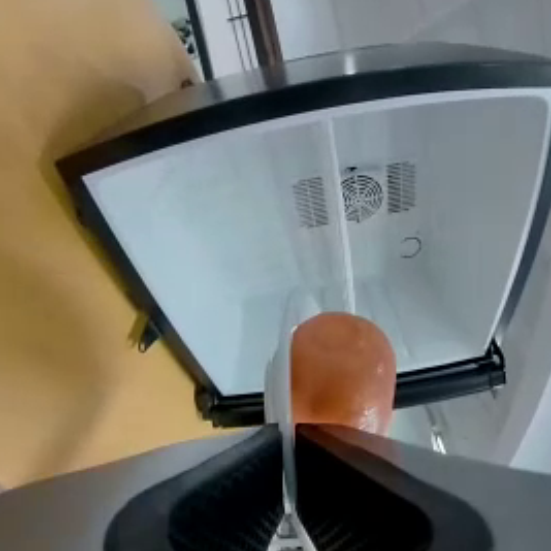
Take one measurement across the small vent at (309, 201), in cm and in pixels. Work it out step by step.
Actual span ≈ 8.4 cm
Edges: (306, 178), (314, 227)
Span in pixels = √((314 - 306)² + (227 - 178)²) = 50 px
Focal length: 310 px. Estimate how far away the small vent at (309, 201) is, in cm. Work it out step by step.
Depth = focal length · actual span / span in pixels = 310 · 8.4 / 50 = 52.1 cm
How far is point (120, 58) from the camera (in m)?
0.38
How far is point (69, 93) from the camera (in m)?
0.27
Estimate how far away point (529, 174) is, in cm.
25.2
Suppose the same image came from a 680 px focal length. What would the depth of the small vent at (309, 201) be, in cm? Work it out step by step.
Depth = focal length · actual span / span in pixels = 680 · 8.4 / 50 = 114.2 cm
